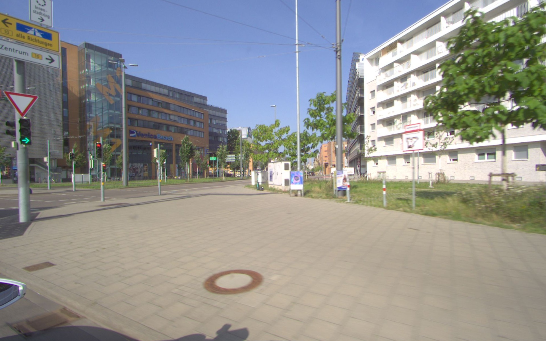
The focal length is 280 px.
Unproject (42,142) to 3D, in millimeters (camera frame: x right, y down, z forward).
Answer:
(-45170, -6317, 54571)

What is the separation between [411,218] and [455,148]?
3278cm

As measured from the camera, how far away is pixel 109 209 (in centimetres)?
1102

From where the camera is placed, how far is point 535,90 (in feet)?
24.8

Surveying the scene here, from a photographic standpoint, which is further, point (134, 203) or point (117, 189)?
point (117, 189)

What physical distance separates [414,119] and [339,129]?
106 feet

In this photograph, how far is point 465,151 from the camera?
33.5 meters

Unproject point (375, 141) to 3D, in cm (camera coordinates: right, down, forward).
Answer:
(1756, -570, 4790)

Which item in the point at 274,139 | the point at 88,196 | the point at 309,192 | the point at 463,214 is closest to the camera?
the point at 463,214

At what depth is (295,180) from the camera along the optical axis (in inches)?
555

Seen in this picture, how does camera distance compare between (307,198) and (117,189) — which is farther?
(117,189)

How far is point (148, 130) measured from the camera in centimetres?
7702

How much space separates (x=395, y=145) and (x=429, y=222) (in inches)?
1581

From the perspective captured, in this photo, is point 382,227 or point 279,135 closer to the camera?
point 382,227

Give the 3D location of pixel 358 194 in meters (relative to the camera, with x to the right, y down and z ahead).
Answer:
(4.61, 0.97, 15.12)

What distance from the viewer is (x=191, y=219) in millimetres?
8006

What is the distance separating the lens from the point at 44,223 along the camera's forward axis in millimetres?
8294

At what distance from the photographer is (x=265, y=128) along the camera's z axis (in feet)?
81.2

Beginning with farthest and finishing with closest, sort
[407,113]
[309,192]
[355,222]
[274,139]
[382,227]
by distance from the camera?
[407,113] → [274,139] → [309,192] → [355,222] → [382,227]

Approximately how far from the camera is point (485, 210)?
7.60 meters

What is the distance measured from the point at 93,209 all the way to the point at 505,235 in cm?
1305

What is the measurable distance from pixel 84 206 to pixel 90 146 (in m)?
62.8

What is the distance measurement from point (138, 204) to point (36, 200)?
26.0 feet
